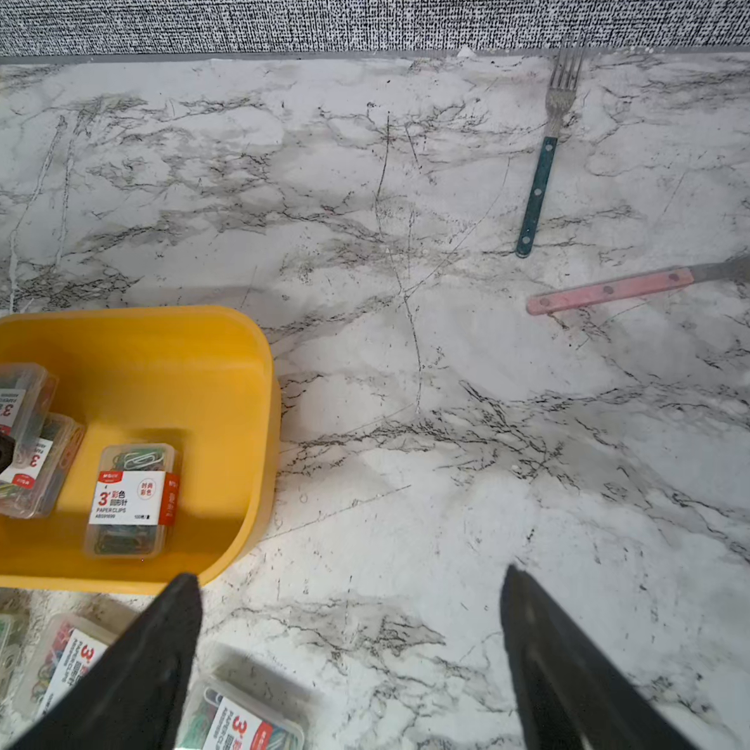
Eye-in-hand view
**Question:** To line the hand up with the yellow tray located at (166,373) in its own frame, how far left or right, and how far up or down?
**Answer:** Move 15.4cm left and 7.8cm down.

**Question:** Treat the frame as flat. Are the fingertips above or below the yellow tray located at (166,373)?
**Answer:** The fingertips appear below the yellow tray located at (166,373) in the frame.

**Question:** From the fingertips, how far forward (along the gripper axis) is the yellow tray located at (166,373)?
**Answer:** It's 24.3cm.

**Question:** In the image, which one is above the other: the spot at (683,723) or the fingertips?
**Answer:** In the image, the fingertips are above the spot at (683,723).

